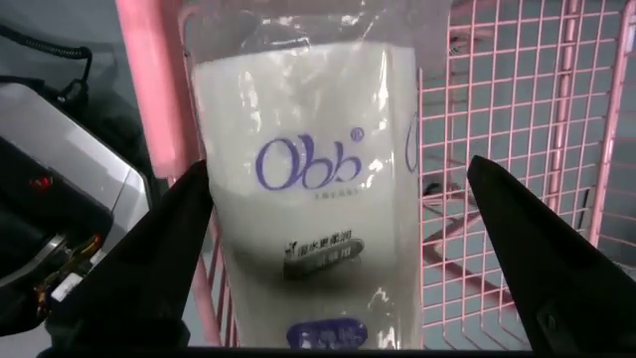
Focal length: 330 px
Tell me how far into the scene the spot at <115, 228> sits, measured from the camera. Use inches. 22.2 in
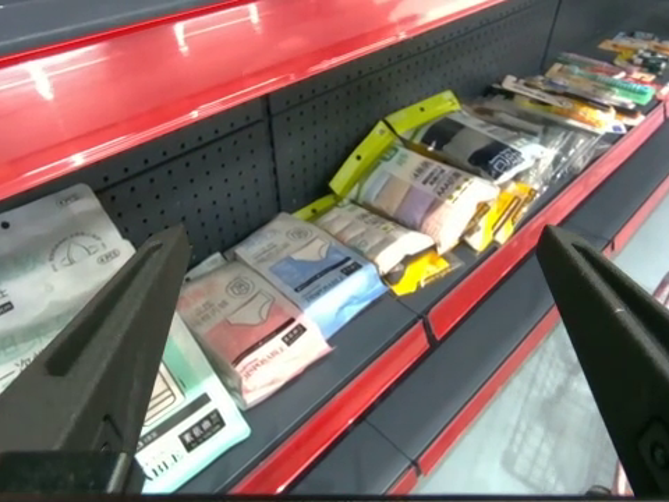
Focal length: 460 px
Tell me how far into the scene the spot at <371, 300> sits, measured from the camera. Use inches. 24.2 in
